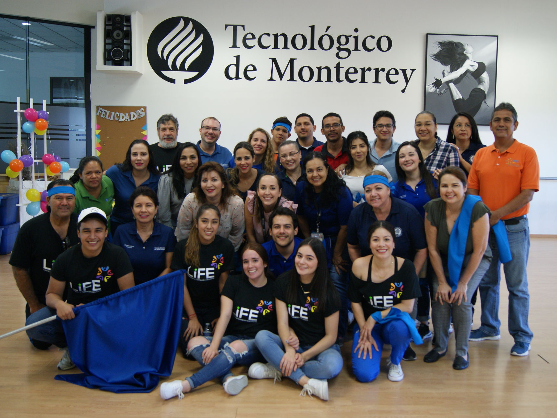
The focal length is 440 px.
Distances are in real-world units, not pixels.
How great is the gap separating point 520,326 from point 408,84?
16.5ft

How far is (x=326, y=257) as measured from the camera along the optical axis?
303 centimetres

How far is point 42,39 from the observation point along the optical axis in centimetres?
722

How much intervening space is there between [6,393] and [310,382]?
1727 millimetres

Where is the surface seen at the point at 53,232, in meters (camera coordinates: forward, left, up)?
(3.11, 1.57, -0.16)

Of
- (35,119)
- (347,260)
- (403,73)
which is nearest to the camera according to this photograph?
(347,260)

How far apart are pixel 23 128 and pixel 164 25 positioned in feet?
8.64

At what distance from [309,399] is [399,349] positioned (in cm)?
67

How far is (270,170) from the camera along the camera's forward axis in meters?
4.01

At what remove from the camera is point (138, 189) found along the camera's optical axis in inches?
126

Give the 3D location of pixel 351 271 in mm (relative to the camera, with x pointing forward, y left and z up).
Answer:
(2930, -490, -420)

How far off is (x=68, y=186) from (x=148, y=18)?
488cm

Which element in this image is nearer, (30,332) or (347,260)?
(30,332)

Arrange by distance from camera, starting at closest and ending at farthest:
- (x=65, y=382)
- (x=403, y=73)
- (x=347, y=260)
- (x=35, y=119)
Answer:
(x=65, y=382) < (x=347, y=260) < (x=35, y=119) < (x=403, y=73)

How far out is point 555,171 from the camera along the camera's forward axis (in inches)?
295

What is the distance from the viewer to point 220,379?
2640mm

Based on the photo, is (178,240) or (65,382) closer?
(65,382)

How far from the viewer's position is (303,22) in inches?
278

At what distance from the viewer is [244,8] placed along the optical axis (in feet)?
23.1

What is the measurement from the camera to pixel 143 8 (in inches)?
276

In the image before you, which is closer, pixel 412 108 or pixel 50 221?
pixel 50 221

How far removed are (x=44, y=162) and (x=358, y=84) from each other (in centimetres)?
487

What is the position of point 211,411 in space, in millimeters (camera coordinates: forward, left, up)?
(2338, 355, -1071)
